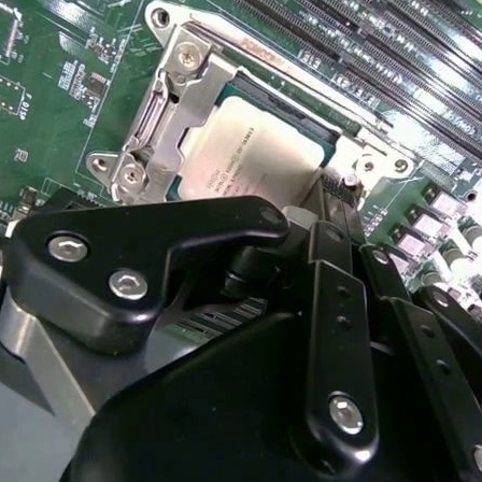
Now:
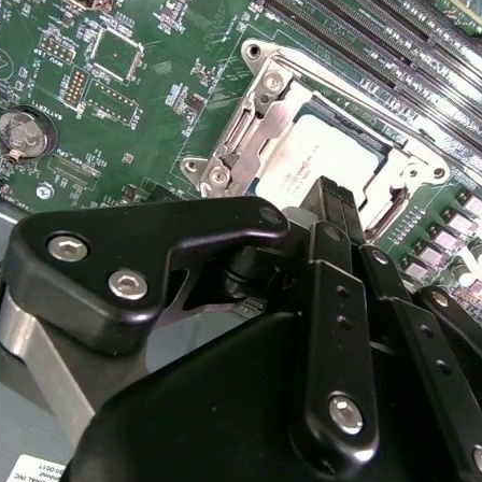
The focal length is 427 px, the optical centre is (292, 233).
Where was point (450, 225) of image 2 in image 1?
[416, 227]
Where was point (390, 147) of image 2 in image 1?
[338, 135]
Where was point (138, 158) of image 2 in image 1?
[34, 155]
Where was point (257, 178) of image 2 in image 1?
[179, 176]
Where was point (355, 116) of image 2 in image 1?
[294, 98]
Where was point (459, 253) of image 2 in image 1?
[430, 259]
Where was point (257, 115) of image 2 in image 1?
[172, 99]
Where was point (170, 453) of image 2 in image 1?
on the gripper
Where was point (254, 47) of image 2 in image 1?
[161, 12]
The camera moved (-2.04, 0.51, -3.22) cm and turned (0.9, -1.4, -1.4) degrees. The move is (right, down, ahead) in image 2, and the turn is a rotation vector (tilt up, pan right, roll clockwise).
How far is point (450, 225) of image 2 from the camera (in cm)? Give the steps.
Match in image 1: (416, 227)
Lens distortion: small
Corrected for the turn = (416, 227) rotated by (-0.9, 1.4, 1.4) degrees = (427, 237)
Shift in x = 427 - 450 = -23 px
Pixels from centre = 427 - 292 = 135 px
Depth = (focal length × move right - pixels from centre × move ahead) / shift = (427 × (-2.04) - 135 × (-3.22)) / (-23) = (-871.08 - (-434.7)) / (-23) = -436.38 / (-23) = 19.0 cm
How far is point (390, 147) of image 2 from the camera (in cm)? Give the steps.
Match in image 1: (338, 135)
Lens distortion: small
Corrected for the turn = (338, 135) rotated by (-0.9, 1.4, 1.4) degrees = (351, 143)
Shift in x = 351 - 390 = -39 px
Pixels from centre = 351 - 292 = 59 px
Depth = (focal length × move right - pixels from centre × move ahead) / shift = (427 × (-2.04) - 59 × (-3.22)) / (-39) = (-871.08 - (-189.98)) / (-39) = -681.1 / (-39) = 17.5 cm
